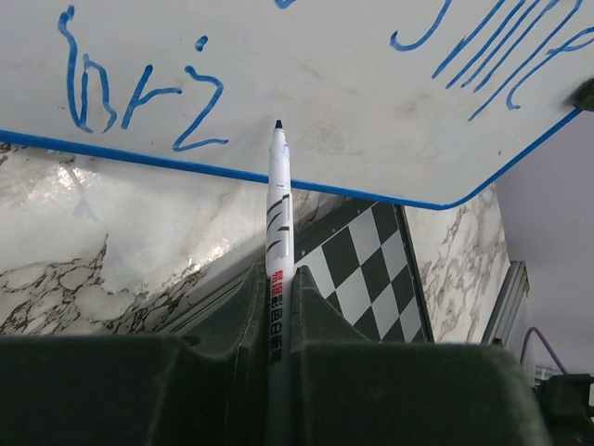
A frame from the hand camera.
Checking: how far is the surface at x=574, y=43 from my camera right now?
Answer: I'd say 15.9 centimeters.
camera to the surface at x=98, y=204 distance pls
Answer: The depth is 16.8 centimeters.
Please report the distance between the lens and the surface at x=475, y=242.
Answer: Close to 55.0 centimeters.
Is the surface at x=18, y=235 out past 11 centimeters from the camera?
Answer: Yes
